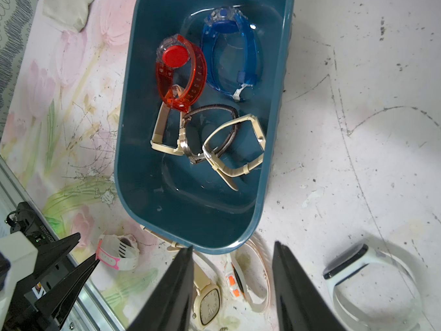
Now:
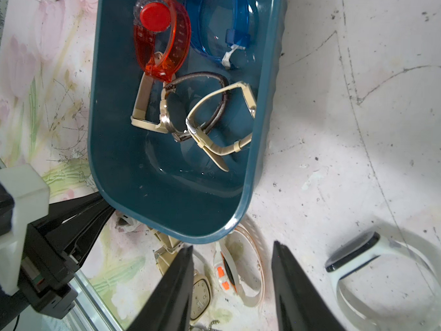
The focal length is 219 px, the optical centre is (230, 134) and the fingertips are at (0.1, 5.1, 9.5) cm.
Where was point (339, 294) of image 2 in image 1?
[335, 299]
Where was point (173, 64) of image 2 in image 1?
[191, 98]
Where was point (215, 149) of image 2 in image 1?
[227, 171]
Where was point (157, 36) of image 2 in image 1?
[175, 71]
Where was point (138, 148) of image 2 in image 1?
[155, 168]
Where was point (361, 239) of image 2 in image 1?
[352, 250]
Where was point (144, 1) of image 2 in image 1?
[167, 44]
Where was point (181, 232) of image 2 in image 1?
[198, 244]
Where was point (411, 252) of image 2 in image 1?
[394, 261]
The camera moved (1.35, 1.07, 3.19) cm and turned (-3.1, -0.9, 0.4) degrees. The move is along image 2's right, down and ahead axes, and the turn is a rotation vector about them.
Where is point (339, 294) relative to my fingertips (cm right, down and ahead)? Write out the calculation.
Match in image 1: (335, 299)
Lens distortion: small, but non-square pixels can throw off triangulation
Depth by eye ≈ 16.8 cm
Right of the camera ≈ 8.4 cm
Down from the camera ≈ 11.5 cm
From the fingertips = (right, down, depth) − fingertips = (8.4, 11.5, 16.8) − (0.1, 5.1, 9.5) = (8.3, 6.4, 7.3) cm
Would the fingertips close on that exact spot? no
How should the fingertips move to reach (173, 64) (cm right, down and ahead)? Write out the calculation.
Match in image 1: (191, 98)
Lens distortion: small, but non-square pixels can throw off triangulation
Depth by eye ≈ 19.7 cm
Right of the camera ≈ -5.1 cm
Down from the camera ≈ -5.9 cm
From the fingertips = (right, down, depth) − fingertips = (-5.1, -5.9, 19.7) − (0.1, 5.1, 9.5) = (-5.2, -11.0, 10.2) cm
Would the fingertips close on that exact spot? no
